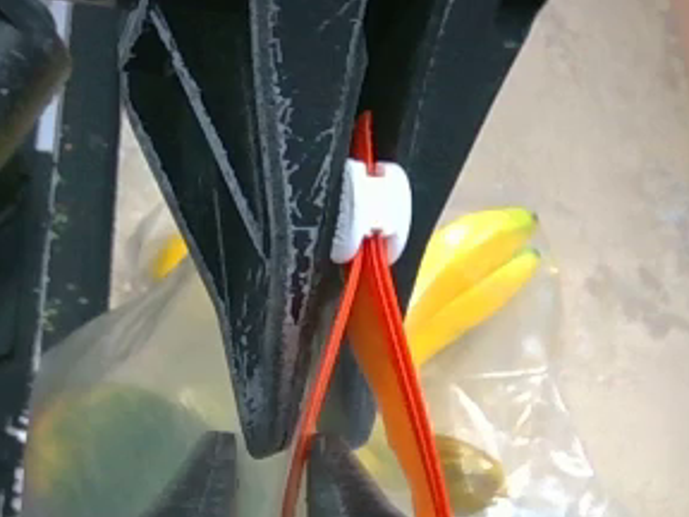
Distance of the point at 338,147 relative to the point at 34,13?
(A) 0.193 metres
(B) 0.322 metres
B
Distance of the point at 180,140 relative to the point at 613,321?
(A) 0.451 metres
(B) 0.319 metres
A
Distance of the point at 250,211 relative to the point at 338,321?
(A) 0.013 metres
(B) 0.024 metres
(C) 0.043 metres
B
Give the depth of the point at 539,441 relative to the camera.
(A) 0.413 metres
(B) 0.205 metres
A
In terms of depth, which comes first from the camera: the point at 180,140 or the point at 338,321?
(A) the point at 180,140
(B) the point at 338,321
B
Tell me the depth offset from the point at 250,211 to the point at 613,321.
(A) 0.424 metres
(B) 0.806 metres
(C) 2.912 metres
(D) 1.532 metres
A
